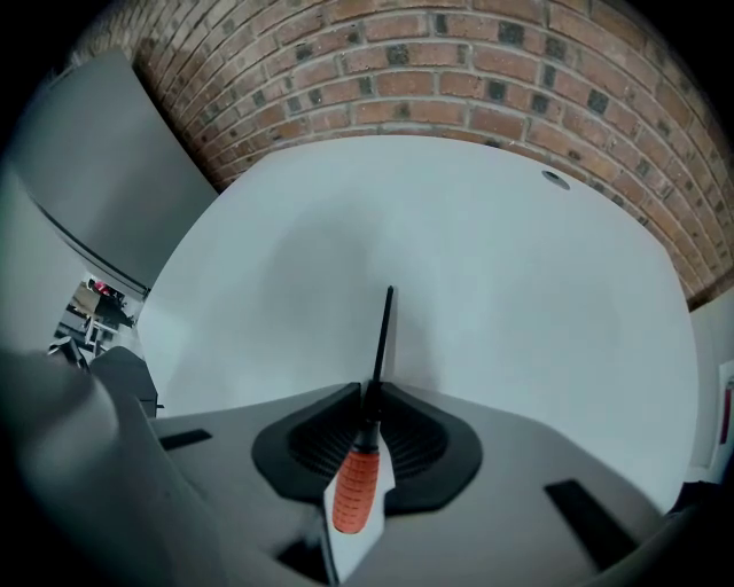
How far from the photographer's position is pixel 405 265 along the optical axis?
6.02 inches

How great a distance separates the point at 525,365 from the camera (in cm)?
10.0

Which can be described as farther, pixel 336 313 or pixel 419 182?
pixel 419 182

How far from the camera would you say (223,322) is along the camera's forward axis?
0.162m

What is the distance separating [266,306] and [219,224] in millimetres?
272

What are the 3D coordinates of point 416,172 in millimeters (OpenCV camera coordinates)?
(68, -186, 220)

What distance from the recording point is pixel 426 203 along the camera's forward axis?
186 millimetres

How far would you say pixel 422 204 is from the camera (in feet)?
0.609

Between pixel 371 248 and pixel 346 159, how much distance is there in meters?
0.239

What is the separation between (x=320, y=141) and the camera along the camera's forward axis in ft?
1.173

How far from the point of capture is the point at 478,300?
128 mm

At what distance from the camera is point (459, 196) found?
185mm

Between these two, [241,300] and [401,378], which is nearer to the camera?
[401,378]

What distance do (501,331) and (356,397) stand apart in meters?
0.117

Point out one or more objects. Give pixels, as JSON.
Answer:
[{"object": "screwdriver", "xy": [358, 493]}]

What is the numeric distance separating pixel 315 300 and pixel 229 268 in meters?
0.157

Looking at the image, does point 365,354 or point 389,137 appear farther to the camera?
point 389,137

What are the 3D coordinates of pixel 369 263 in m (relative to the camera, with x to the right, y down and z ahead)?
(-0.001, -0.033, 0.160)
